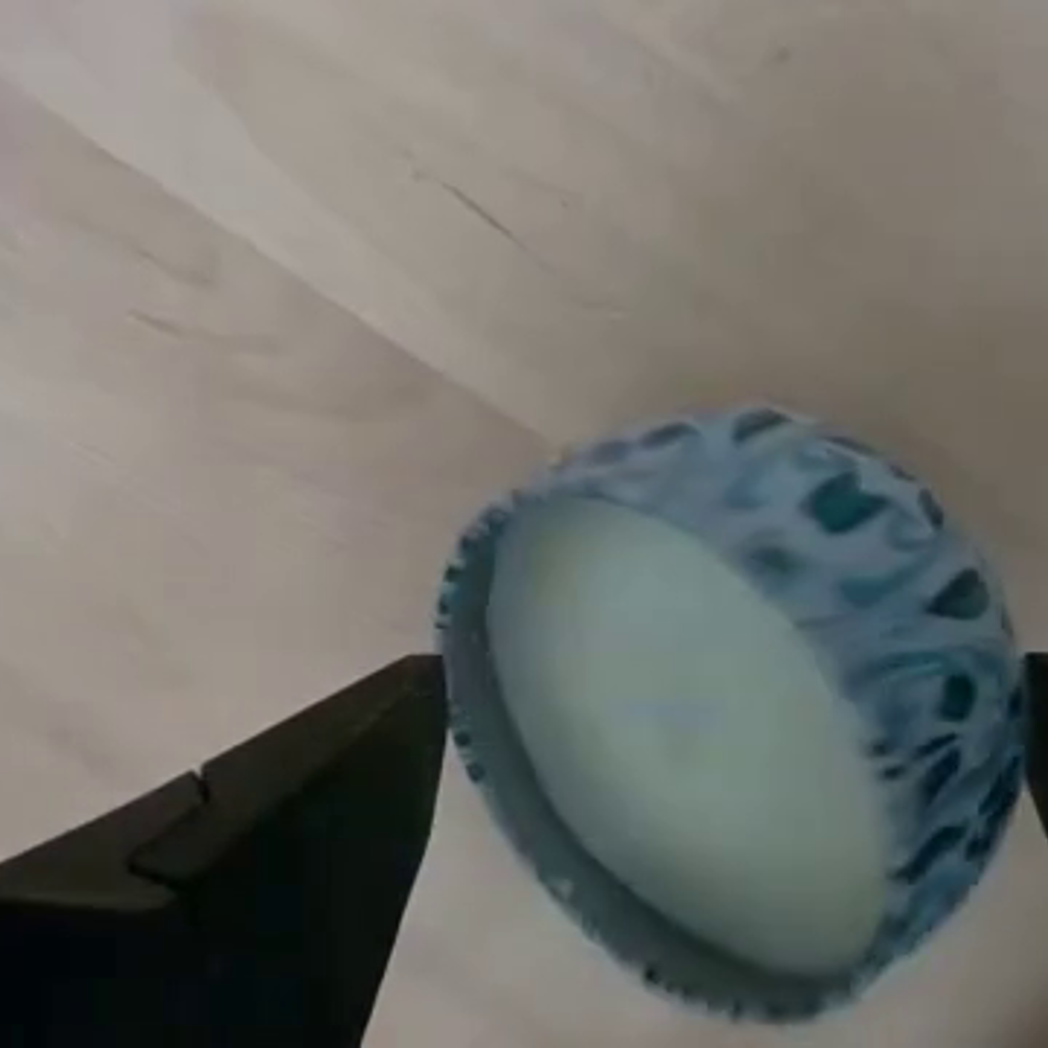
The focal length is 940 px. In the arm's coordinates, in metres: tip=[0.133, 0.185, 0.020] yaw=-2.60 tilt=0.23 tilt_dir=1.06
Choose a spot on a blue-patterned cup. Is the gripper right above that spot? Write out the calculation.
Blue-patterned cup: at (735, 726)
Spot straight below the gripper: (723, 691)
Offset right in the image ≈ 0.002 m
Offset up in the image ≈ 0.001 m
Image right, in the arm's axes = (cos(yaw), sin(yaw)) = (cos(-2.60), sin(-2.60)) = (-0.857, -0.516)
Image up, in the arm's axes = (-sin(yaw), cos(yaw)) = (0.516, -0.857)
Move = offset right × image right + offset up × image up = 0.002 × (-0.857, -0.516) + 0.001 × (0.516, -0.857) = (-0.001, -0.002) m
Goal = tip + move = (0.133, 0.185) + (-0.001, -0.002) = (0.132, 0.183) m
Length of the move = √((-0.001)² + (-0.002)²) = 0.002 m
Lined up (within 0.02 m)? 0.002 < 0.02, so yes
